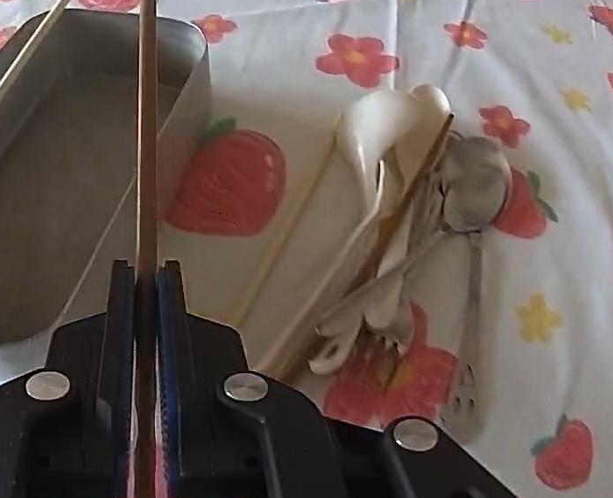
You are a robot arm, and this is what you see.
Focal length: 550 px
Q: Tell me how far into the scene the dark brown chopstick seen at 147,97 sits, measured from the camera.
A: 14.7 centimeters.
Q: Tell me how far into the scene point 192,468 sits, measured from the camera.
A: 7.1 centimeters.
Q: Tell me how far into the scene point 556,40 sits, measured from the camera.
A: 38.9 centimeters.
